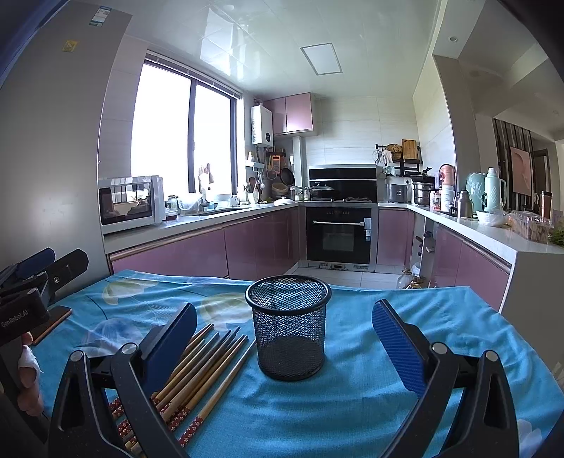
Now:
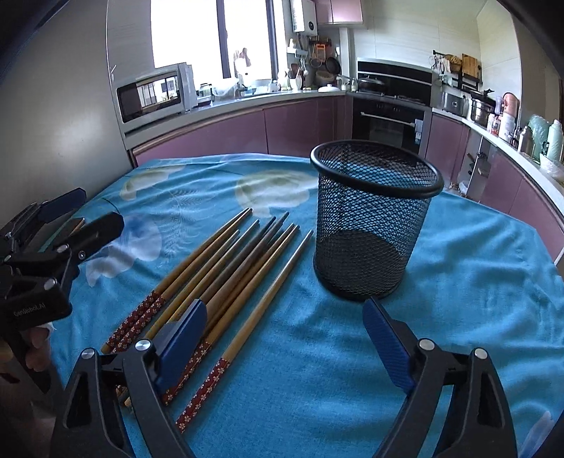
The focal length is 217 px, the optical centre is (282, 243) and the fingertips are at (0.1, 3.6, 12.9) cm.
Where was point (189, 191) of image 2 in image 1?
[163, 306]
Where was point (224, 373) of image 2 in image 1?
[199, 426]
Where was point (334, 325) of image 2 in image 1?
[272, 396]
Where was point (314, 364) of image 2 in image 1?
[260, 419]
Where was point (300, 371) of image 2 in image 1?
[250, 423]
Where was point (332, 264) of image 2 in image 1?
[266, 358]
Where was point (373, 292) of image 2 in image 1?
[298, 374]
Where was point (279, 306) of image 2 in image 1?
[234, 387]
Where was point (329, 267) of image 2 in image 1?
[266, 362]
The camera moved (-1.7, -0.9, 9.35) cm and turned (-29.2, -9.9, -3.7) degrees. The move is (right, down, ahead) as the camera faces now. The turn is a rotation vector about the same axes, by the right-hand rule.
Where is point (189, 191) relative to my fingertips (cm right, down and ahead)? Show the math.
In image 1: (163, 306)
Lens distortion: too large to triangulate
Depth ≈ 31.4 cm
Right of the camera ≈ -14.8 cm
Down from the camera ≈ -8.3 cm
From the fingertips = (right, down, depth) − fingertips = (-14.8, -8.3, 31.4) − (0.1, 3.6, 12.9) = (-14.9, -11.9, 18.5) cm
Would closing now pinch that exact spot? no
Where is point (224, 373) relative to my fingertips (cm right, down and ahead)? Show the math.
In image 1: (199, 426)
Lens distortion: too large to triangulate
Depth ≈ 12.1 cm
Right of the camera ≈ -3.8 cm
Down from the camera ≈ 8.5 cm
From the fingertips = (right, down, depth) − fingertips = (-3.8, 8.5, 12.1) − (0.1, 3.6, 12.9) = (-3.9, 4.9, -0.8) cm
Would closing now pinch that exact spot? no
